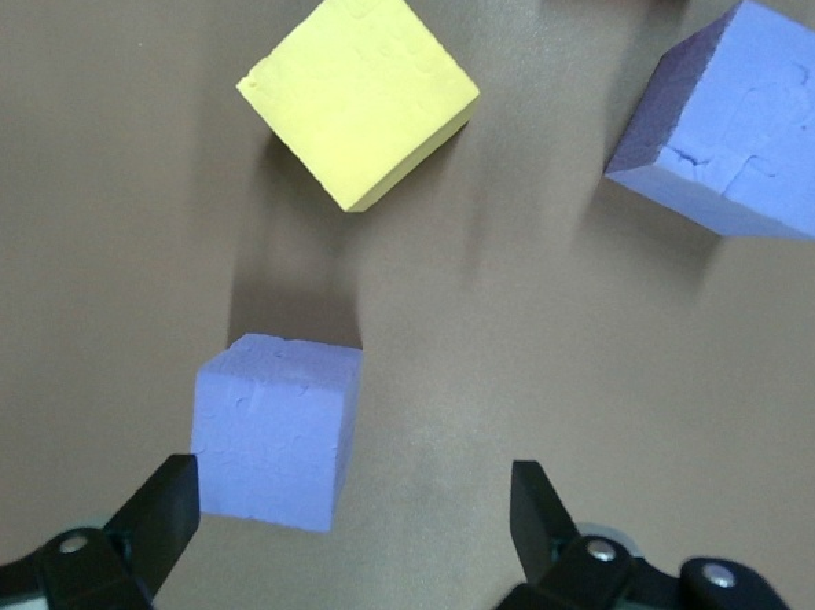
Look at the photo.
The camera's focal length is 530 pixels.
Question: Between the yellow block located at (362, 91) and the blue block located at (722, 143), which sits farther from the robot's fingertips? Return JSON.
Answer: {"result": "blue block"}

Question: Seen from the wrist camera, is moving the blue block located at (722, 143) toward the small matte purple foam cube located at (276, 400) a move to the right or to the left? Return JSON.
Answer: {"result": "left"}

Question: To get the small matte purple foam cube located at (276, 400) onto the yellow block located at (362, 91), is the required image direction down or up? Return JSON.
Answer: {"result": "up"}

